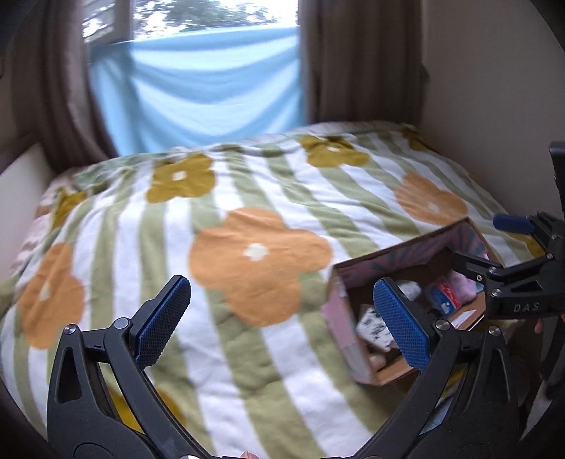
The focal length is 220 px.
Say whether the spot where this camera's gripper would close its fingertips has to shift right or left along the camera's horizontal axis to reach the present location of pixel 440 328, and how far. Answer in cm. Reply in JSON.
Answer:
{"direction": "right", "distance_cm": 6.2}

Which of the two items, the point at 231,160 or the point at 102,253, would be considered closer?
the point at 102,253

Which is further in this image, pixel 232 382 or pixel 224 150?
pixel 224 150

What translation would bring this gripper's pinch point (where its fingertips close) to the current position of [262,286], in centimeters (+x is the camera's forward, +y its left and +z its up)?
(24.2, 3.6, -9.0)

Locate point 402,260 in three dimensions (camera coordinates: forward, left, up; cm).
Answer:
(33.0, -20.4, -7.6)

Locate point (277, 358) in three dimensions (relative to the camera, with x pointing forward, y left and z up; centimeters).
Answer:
(29.1, 0.9, -22.6)

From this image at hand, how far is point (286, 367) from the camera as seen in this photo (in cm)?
28.1

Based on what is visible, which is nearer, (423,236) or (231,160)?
(423,236)

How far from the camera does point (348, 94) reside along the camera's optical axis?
949 millimetres

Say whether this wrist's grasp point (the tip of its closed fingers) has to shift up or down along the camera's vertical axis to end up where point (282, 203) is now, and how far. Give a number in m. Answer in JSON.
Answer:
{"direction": "up", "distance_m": 0.068}

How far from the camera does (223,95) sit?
3.108 feet

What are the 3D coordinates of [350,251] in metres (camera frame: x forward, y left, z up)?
(0.420, -0.135, -0.070)

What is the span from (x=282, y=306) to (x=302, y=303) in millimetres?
34

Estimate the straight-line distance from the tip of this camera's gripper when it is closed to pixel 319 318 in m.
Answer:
0.251

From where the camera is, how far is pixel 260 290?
366 millimetres

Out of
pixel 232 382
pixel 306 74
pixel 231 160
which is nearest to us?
pixel 232 382

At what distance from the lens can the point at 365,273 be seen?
315mm

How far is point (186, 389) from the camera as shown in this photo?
238mm

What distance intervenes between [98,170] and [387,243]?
1.028 metres

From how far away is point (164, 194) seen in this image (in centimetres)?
59.4

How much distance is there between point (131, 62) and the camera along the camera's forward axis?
65.9 cm

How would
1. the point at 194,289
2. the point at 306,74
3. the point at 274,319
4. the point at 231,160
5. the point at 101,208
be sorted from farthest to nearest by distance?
the point at 306,74, the point at 231,160, the point at 101,208, the point at 194,289, the point at 274,319

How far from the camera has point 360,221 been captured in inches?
19.25

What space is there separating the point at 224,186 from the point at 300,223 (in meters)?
0.270

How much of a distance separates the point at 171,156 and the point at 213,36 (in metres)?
0.635

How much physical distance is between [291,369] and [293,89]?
1.185 m

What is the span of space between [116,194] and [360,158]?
2.824 feet
